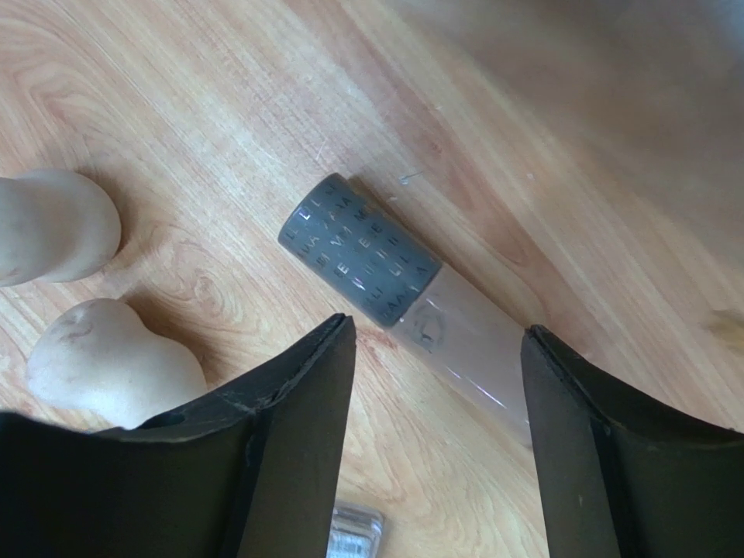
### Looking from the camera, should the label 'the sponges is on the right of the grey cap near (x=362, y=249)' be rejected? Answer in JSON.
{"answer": "yes"}

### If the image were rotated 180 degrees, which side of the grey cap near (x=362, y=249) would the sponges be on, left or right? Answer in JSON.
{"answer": "right"}

